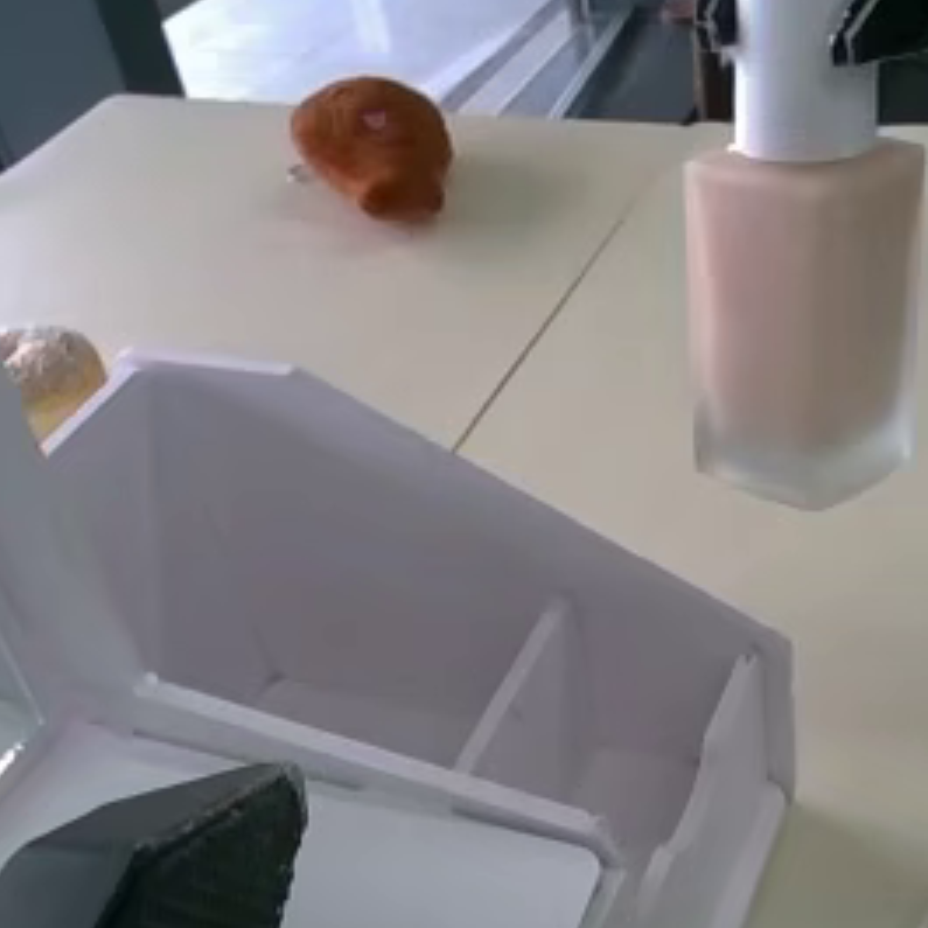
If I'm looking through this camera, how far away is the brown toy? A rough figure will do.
685 mm
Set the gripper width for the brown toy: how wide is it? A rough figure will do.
84 mm
